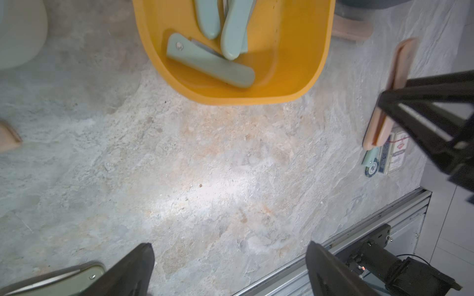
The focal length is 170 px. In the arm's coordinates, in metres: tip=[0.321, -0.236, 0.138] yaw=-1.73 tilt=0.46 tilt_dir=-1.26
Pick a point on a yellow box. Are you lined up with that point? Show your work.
Yellow box: at (295, 97)
Going straight down, the gripper lands at: (190, 172)
Gap right in the image ≈ 0.089 m
Gap up in the image ≈ 0.081 m
Image right, in the arm's axes = (cos(yaw), sin(yaw)) = (cos(-1.73), sin(-1.73)) = (-0.159, -0.987)
Image up, in the arm's axes = (-sin(yaw), cos(yaw)) = (0.987, -0.159)
Move = gap right × image right + gap up × image up = 0.089 × (-0.159, -0.987) + 0.081 × (0.987, -0.159) = (0.066, -0.101) m
Target = tip + move = (0.321, -0.236) + (0.066, -0.101) = (0.387, -0.337) m
Length of the move = √(0.066² + (-0.101)²) = 0.121 m
Lined up (within 0.02 m)? 0.121 ≥ 0.02, so no
